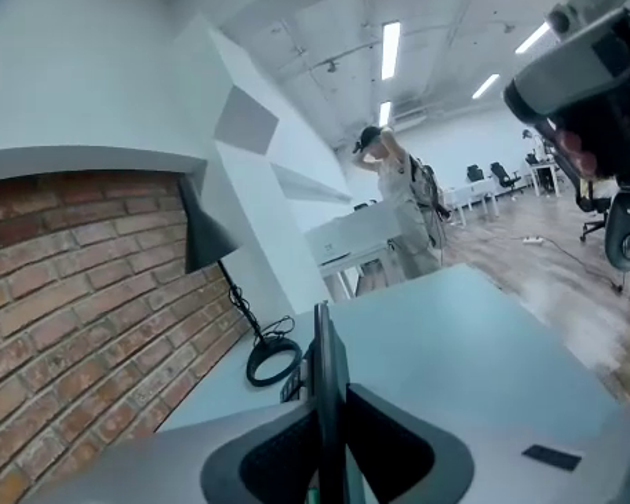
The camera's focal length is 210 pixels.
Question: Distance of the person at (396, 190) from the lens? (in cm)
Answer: 147.5 centimeters

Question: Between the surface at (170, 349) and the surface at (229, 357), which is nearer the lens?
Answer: the surface at (170, 349)

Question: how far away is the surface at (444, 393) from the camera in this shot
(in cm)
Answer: 19.4 centimeters

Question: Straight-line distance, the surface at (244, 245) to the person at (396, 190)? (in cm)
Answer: 120.7 centimeters

